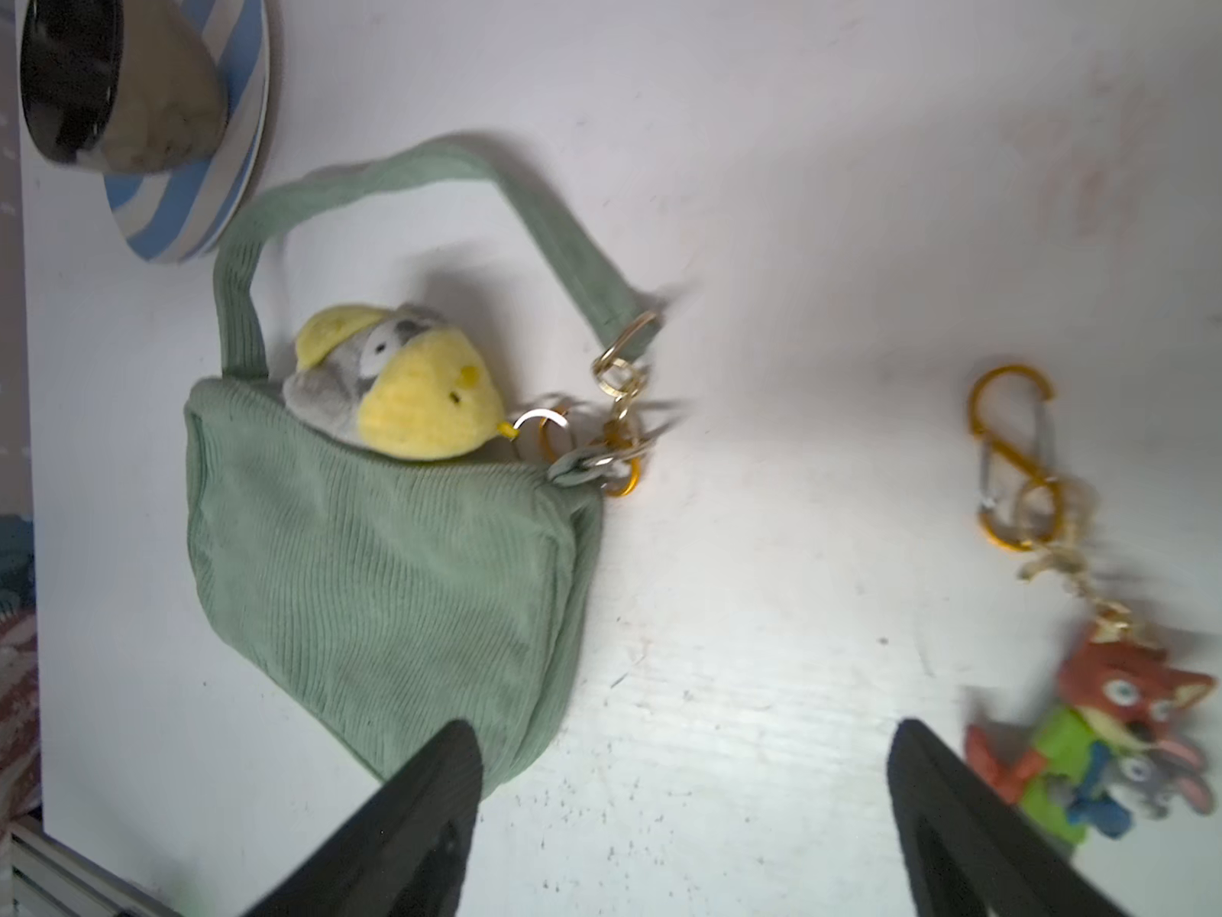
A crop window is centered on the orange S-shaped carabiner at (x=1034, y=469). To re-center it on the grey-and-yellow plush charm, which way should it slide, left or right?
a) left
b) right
a
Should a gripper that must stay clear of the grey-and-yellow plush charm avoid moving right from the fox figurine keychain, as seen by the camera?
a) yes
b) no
b
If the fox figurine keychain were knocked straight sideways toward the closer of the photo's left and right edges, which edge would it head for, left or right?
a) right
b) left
a
